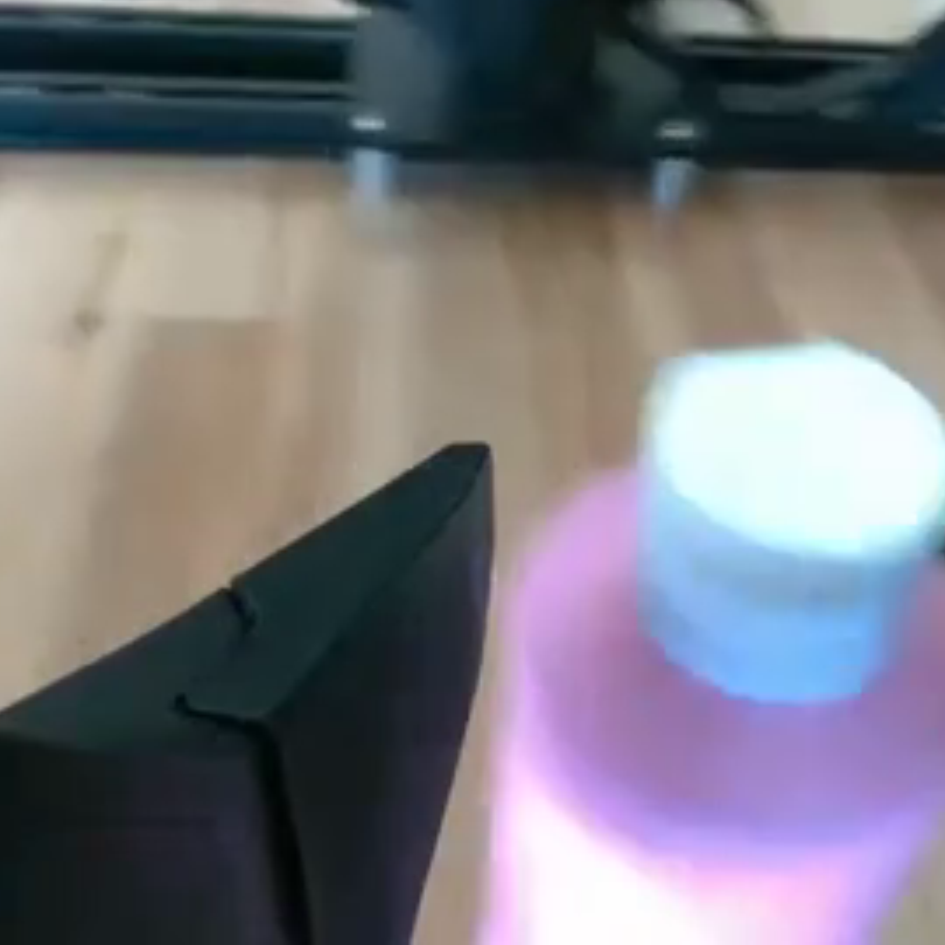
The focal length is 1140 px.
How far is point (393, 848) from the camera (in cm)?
7.8
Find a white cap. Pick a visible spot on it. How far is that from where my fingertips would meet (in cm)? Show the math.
Where the fingertips would meet: at (749, 523), depth: about 11.0 cm
White cap: at (796, 498), depth: about 9.4 cm
Forward = object depth - fingertip depth = 9.4 - 11.0 = -1.6 cm
Right of the fingertips: about 0.2 cm
Down from the fingertips: about -0.5 cm
Straight-line distance = sqrt(forward^2 + right^2 + down^2) = sqrt((-1.6)^2 + 0.2^2 + (-0.5)^2) = 1.7 cm
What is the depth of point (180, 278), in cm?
35.4
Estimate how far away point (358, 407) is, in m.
0.320
